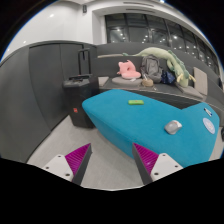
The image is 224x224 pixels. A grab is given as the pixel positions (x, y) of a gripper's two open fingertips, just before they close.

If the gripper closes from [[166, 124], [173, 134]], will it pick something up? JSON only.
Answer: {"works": true}

